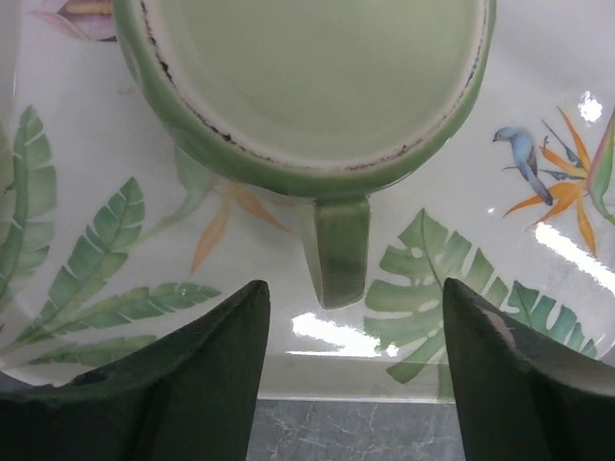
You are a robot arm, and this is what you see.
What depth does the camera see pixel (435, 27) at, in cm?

About 9.0cm from the camera.

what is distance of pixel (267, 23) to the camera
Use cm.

Estimated at 8.7cm.

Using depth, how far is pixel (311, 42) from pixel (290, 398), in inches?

Looks like 5.3in.

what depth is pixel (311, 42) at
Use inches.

3.5in, roughly.

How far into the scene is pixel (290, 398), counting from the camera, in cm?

The depth is 17.6cm.

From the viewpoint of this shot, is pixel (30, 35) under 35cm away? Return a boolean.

True

